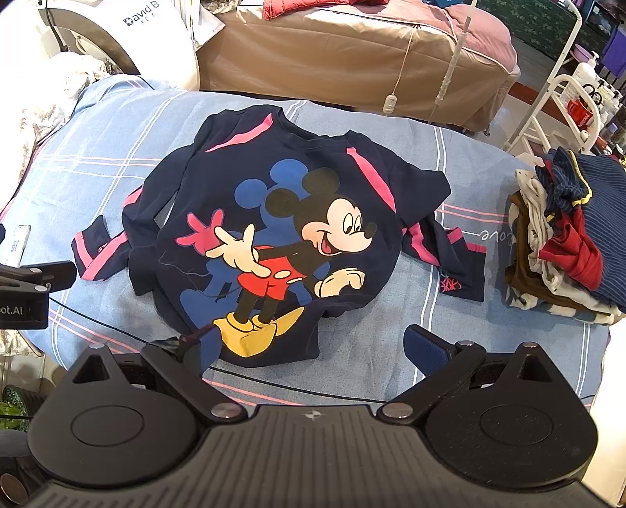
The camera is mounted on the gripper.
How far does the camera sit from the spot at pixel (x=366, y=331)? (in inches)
15.4 in
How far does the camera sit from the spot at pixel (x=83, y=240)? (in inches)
15.5 in
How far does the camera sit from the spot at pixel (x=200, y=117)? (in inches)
19.6 in
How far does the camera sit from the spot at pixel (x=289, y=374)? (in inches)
14.5 in
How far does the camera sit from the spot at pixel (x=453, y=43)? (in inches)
29.3 in
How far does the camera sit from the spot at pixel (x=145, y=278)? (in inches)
15.4 in
